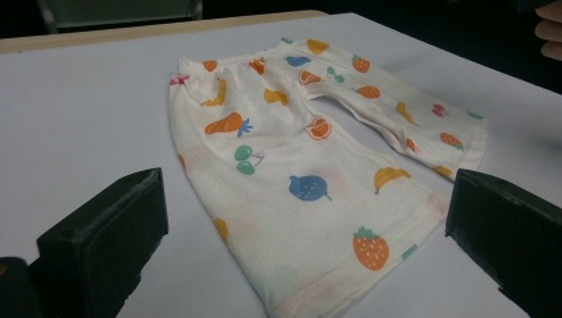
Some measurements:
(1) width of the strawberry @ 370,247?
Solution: Roughly 0.024 m
